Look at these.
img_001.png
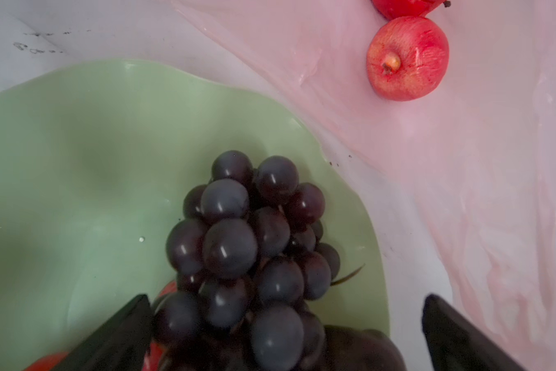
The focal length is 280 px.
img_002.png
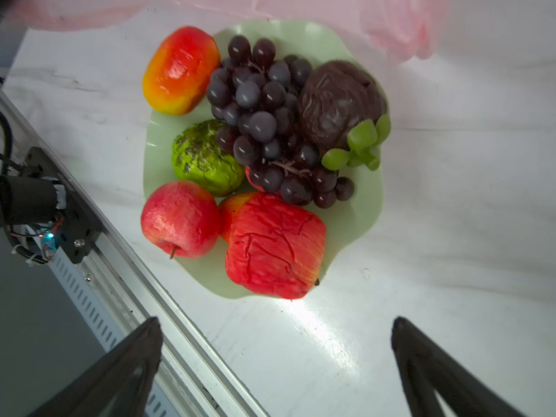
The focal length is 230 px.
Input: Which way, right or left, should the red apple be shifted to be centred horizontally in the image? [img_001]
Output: Left
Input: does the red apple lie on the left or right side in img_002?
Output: Left
